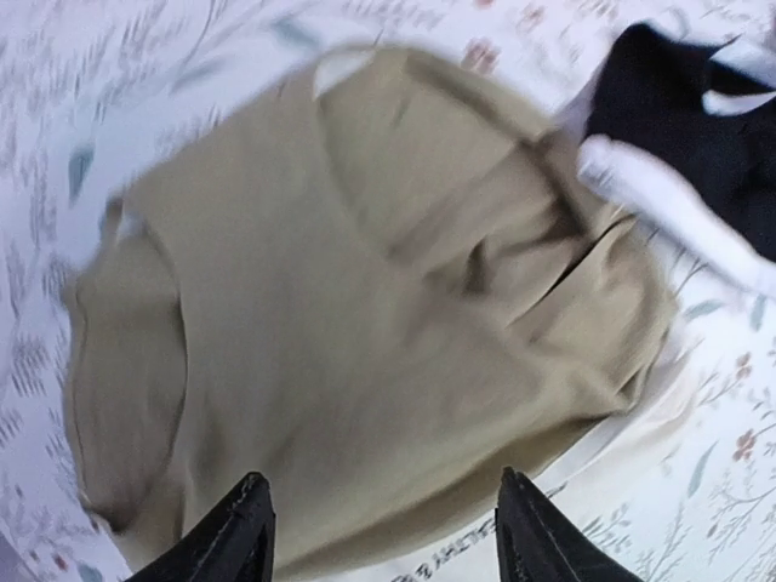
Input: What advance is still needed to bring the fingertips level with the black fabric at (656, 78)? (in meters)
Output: Still 0.132 meters.
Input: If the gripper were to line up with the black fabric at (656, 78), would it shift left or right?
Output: Right, that's it.
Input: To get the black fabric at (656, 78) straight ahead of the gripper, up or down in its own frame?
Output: Go up.
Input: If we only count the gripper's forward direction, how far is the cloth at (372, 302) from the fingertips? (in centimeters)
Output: Close to 7.9 centimeters.
